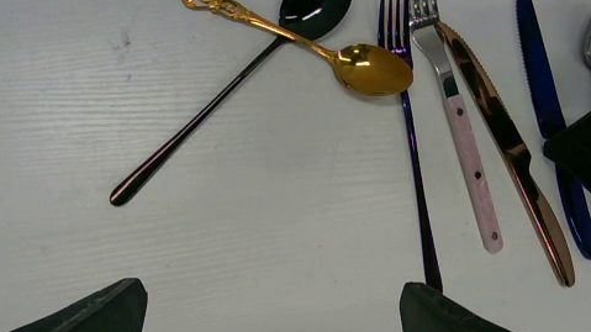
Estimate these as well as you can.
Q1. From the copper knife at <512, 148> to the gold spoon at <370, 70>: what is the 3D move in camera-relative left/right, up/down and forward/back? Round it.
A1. left 11 centimeters, up 4 centimeters and back 4 centimeters

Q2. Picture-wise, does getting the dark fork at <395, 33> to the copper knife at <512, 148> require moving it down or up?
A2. down

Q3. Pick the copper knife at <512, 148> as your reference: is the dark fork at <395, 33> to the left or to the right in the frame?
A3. left

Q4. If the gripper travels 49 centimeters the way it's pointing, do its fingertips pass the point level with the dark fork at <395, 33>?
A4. yes

